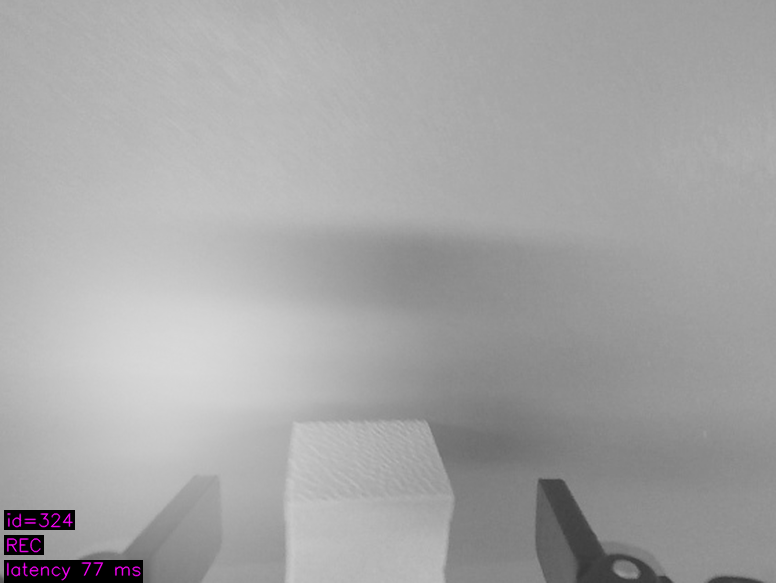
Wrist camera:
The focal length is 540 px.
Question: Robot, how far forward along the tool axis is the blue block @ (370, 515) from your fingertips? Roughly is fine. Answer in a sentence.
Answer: That'd be 19 mm.

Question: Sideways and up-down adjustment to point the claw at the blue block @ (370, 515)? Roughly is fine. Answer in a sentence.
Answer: That's 5 mm to the left and 19 mm down.

